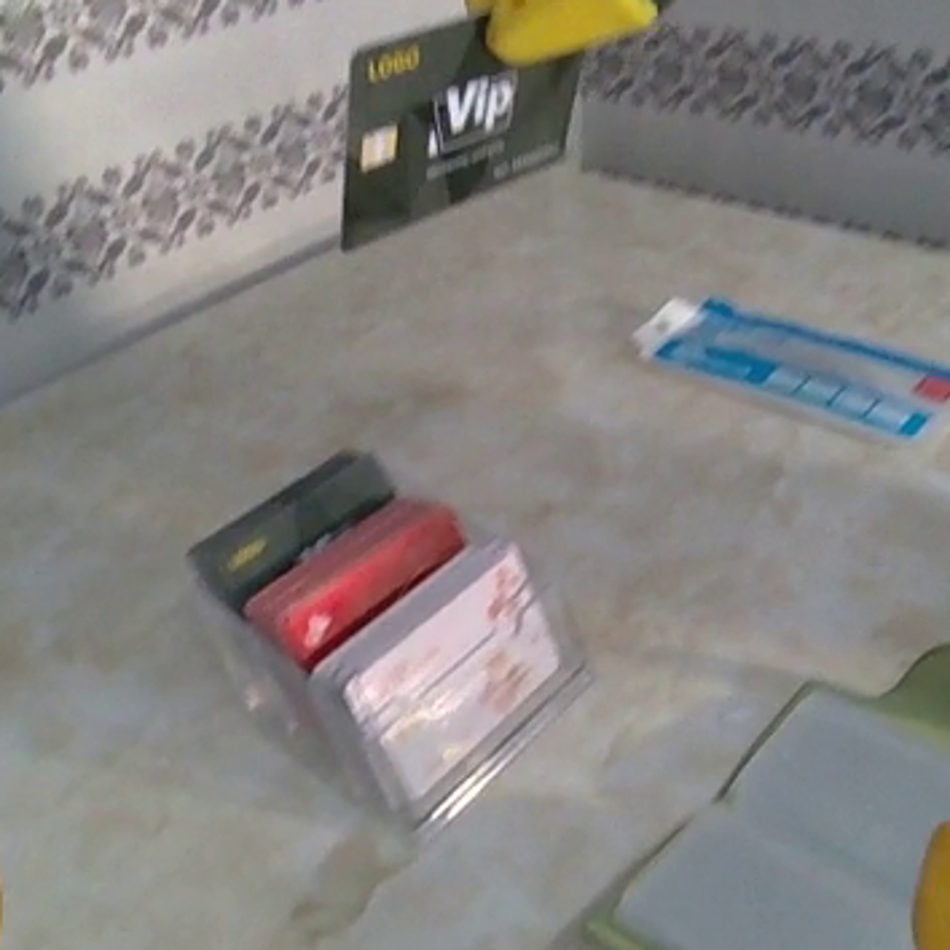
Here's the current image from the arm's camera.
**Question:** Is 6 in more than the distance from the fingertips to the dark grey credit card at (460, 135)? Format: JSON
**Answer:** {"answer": false}

